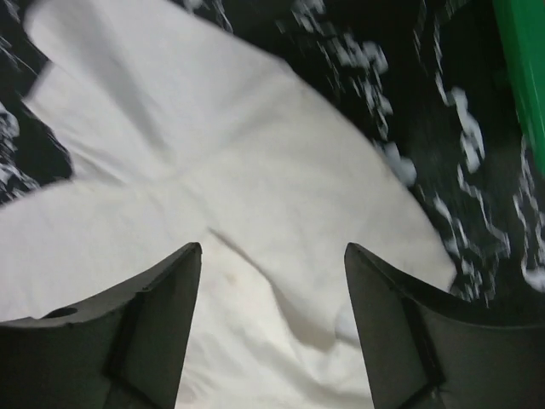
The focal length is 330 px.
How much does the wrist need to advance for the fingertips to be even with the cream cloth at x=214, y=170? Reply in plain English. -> The fingertips would come level with the cream cloth at x=214, y=170 after a forward move of 119 mm.
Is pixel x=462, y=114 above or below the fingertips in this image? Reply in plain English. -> Pixel x=462, y=114 appears above the fingertips in the image.
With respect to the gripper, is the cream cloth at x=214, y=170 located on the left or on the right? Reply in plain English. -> The lateral correction needed for the cream cloth at x=214, y=170 is to the left.
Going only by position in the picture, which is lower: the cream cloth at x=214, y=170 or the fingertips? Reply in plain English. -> In the picture, the fingertips appear lower than the cream cloth at x=214, y=170.
